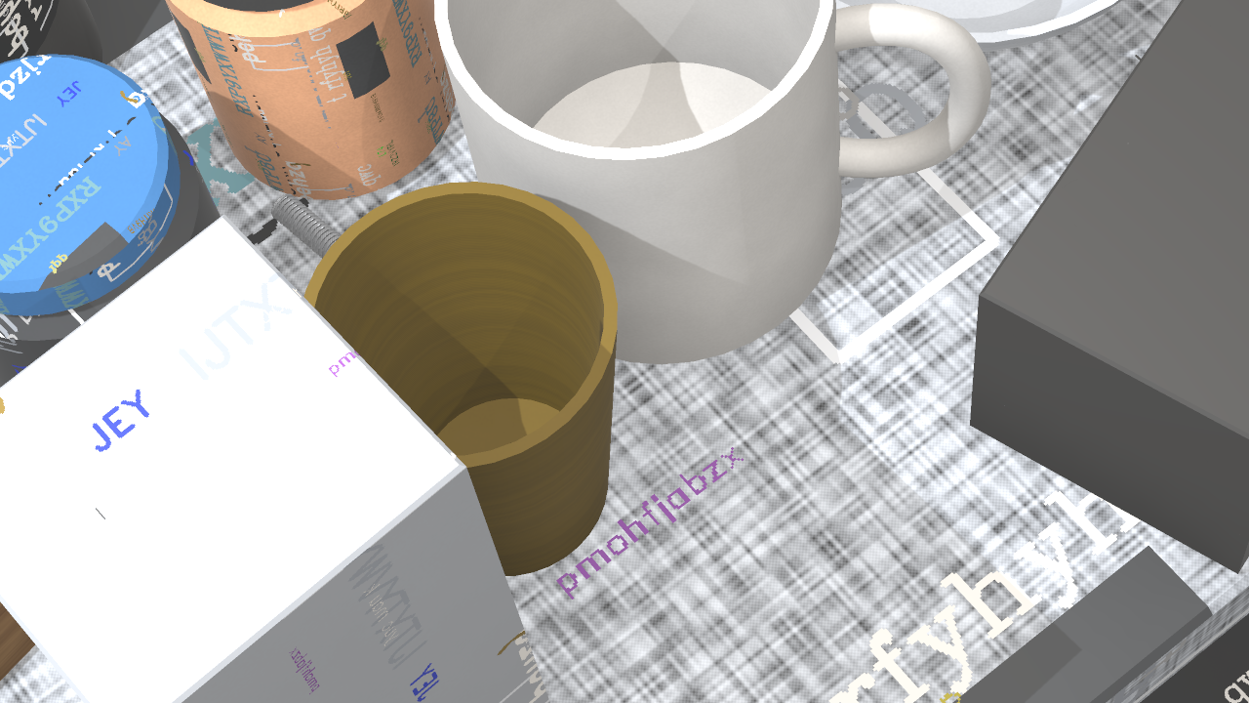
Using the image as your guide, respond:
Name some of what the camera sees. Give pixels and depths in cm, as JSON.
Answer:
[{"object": "mug", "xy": [714, 195], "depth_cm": 58.4}]

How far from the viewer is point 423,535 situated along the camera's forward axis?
1.463ft

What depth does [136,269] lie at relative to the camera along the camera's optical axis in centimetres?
58.1

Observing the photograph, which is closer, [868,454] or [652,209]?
[652,209]

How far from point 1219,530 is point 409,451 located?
0.239m

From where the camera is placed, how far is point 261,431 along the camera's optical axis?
445mm

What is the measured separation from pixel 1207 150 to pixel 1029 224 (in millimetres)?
45

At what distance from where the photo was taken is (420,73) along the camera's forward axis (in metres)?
0.653

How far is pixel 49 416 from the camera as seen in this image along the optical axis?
1.475 feet

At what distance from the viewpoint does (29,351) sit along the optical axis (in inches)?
23.21

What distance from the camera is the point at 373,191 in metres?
0.677

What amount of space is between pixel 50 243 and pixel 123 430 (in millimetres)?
137

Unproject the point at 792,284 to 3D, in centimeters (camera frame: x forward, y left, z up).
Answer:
(64.4, -4.2, 1.7)

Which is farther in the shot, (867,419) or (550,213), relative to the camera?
(867,419)

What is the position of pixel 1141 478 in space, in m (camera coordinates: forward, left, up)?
(0.603, -0.122, -0.030)

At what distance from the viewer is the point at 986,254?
2.162 feet

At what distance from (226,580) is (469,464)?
121 millimetres
